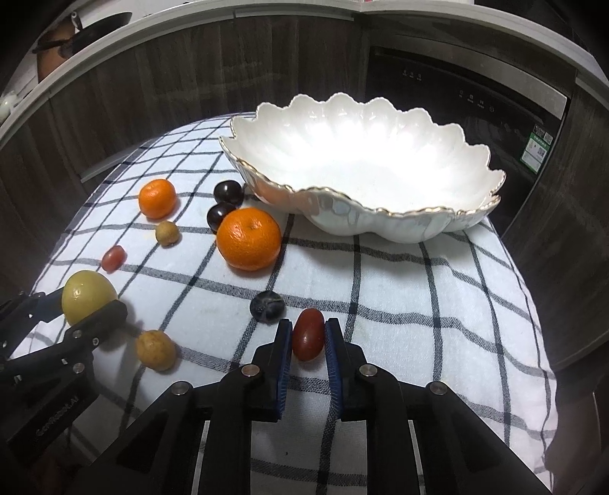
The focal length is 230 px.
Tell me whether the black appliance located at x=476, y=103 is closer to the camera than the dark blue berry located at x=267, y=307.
no
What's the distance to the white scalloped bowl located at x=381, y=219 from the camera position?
130 millimetres
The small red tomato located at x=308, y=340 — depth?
112 millimetres
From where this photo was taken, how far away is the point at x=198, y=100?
496 millimetres
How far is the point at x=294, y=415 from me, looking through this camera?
109 millimetres
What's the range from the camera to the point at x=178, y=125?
527 millimetres
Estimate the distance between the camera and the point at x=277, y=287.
164 millimetres
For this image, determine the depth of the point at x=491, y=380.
105 millimetres
